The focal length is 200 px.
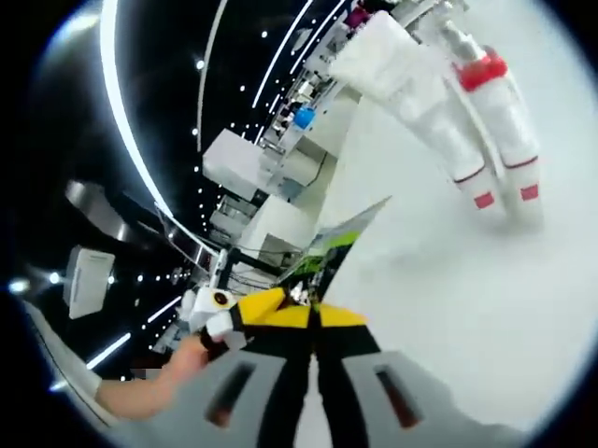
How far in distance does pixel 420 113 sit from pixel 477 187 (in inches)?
2.42

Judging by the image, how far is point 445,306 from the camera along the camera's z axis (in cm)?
13.4

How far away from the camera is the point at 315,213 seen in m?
2.918

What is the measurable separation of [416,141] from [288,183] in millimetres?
4171

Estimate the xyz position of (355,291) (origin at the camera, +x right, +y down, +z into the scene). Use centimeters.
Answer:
(6.0, 10.3, 25.7)

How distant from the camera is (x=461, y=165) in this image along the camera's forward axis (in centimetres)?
9.1

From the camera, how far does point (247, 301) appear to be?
0.152 m

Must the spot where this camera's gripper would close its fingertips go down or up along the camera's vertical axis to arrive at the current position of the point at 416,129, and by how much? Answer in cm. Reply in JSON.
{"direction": "up", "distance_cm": 11.5}

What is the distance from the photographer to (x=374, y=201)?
327 mm

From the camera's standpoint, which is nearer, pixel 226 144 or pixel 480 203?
pixel 480 203

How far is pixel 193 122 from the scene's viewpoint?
3067mm

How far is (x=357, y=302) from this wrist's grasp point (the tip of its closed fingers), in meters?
0.137

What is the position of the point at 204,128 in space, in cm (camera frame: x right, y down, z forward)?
(-246.3, -205.4, 362.3)

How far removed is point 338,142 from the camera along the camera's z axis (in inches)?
110.75

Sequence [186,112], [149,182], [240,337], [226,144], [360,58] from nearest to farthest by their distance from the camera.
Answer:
[360,58] < [240,337] < [149,182] < [186,112] < [226,144]

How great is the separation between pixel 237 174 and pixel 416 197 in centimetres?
465.1

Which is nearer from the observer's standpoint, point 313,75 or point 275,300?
point 275,300

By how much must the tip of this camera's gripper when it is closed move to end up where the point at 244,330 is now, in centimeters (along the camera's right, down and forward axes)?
(-7.1, 4.3, 1.6)

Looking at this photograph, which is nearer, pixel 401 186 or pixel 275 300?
pixel 275 300

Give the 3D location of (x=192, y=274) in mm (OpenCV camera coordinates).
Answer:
(-3391, 1602, 4651)

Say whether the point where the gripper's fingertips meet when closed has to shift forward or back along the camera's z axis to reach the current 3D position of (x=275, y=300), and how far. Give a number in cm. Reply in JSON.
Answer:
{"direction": "forward", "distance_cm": 2.5}

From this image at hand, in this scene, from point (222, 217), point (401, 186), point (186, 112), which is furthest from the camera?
point (222, 217)

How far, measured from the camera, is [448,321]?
4.84 inches

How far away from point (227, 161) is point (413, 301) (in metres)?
4.909

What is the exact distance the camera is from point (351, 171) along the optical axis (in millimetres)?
479

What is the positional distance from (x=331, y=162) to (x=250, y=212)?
10.710ft

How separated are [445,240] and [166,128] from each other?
12.453 feet
